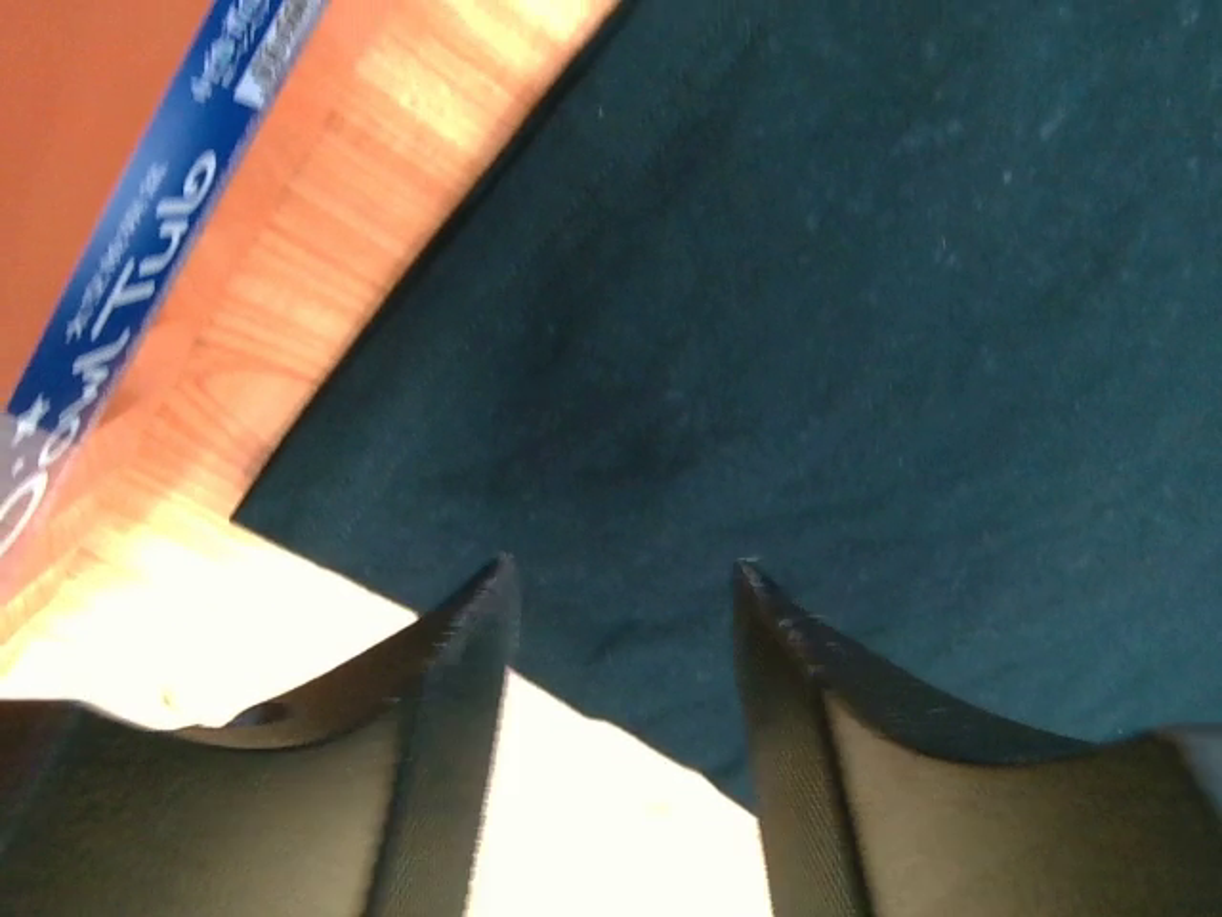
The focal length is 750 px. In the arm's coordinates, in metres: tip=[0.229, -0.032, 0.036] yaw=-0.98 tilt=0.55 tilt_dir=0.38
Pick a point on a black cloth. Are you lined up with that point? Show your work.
Black cloth: at (829, 291)
Where the gripper would land: (602, 509)
Offset right in the picture ≈ 0.051 m
Offset up in the picture ≈ 0.050 m
Picture right, in the arm's axes = (cos(yaw), sin(yaw)) = (cos(-0.98), sin(-0.98)) = (0.557, -0.830)
Picture up, in the arm's axes = (-sin(yaw), cos(yaw)) = (0.830, 0.557)
Move = offset right × picture right + offset up × picture up = 0.051 × (0.557, -0.830) + 0.050 × (0.830, 0.557) = (0.070, -0.014) m
Goal = tip + move = (0.229, -0.032) + (0.070, -0.014) = (0.299, -0.046) m
Length of the move = √(0.070² + (-0.014)²) = 0.071 m
Lined up (within 0.02 m)? 0.071 ≥ 0.02, so no
